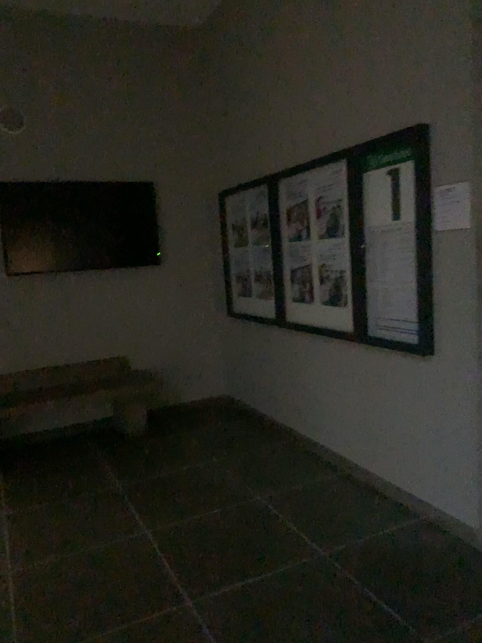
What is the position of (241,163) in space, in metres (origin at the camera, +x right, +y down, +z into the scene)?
(0.01, -1.25, 4.42)

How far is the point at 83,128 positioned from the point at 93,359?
77.2 inches

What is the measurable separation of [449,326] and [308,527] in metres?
1.26

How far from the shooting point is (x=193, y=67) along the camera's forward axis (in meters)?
4.82

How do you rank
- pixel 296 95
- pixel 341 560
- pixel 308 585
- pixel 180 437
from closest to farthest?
pixel 308 585 < pixel 341 560 < pixel 296 95 < pixel 180 437

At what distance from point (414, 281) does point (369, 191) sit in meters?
0.60

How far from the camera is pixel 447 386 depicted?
2621 millimetres

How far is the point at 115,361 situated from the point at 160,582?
256 centimetres

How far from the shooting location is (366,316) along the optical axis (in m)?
3.12

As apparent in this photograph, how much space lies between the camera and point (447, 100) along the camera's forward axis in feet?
7.93

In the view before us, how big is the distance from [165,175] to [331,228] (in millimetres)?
2054

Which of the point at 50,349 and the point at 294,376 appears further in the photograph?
the point at 50,349

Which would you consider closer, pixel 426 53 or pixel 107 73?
pixel 426 53

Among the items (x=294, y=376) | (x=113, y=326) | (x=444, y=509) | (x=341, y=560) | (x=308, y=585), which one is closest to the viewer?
(x=308, y=585)

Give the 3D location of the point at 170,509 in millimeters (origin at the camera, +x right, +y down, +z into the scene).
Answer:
(-399, 1127, 3078)

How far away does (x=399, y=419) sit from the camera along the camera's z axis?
297cm

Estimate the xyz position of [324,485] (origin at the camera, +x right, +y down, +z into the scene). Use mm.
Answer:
(513, 1041, 3260)

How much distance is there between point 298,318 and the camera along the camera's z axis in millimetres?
3850

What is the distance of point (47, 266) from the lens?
4375mm

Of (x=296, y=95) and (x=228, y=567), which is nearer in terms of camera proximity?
(x=228, y=567)

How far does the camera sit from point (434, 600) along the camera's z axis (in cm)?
217

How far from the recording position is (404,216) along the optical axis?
273 cm

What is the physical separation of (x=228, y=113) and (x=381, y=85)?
2.02 metres
